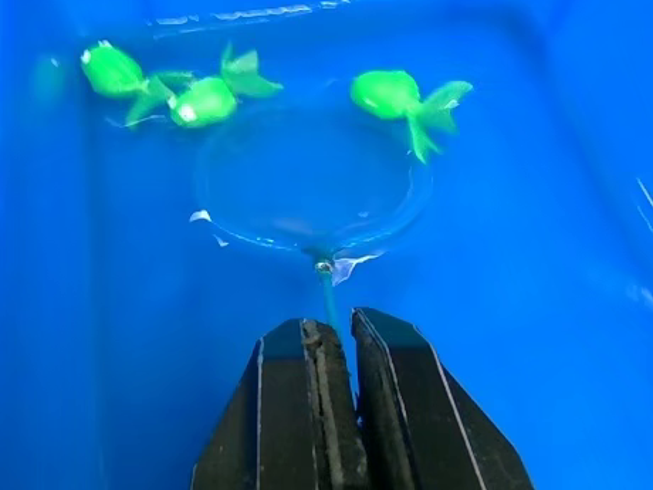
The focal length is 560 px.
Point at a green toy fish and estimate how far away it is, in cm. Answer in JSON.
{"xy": [117, 75], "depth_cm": 18.3}
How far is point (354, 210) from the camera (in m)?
0.167
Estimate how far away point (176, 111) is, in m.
0.182
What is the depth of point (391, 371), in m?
0.071
